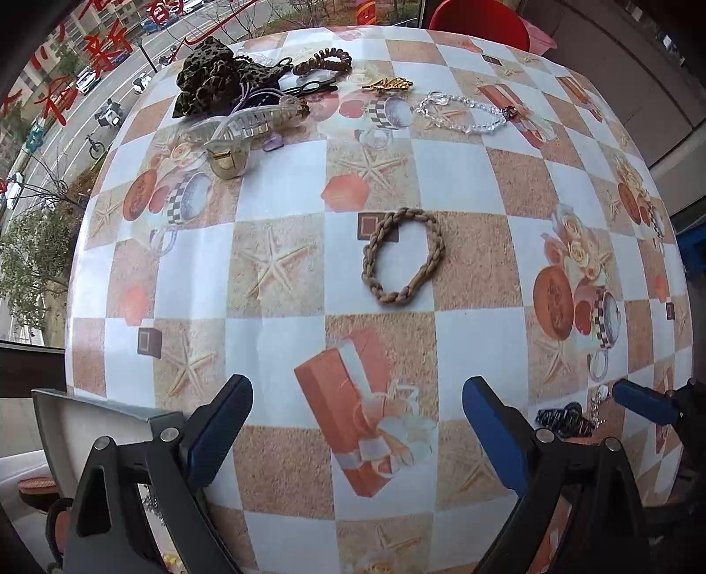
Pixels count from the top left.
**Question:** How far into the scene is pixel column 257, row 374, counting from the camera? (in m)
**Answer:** Pixel column 257, row 374 lies at roughly 0.153 metres from the camera.

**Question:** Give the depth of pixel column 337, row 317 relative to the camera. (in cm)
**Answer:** Seen from the camera, pixel column 337, row 317 lies at a depth of 15.9 centimetres.

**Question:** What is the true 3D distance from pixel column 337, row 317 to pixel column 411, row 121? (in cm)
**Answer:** The vector from pixel column 337, row 317 to pixel column 411, row 121 has a length of 17.1 centimetres.

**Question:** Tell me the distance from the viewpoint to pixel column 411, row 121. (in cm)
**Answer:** The z-distance from the camera to pixel column 411, row 121 is 18.7 centimetres.

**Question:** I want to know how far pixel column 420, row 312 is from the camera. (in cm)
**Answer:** Pixel column 420, row 312 sits 15.9 centimetres from the camera.

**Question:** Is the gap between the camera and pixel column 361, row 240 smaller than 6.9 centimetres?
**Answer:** no

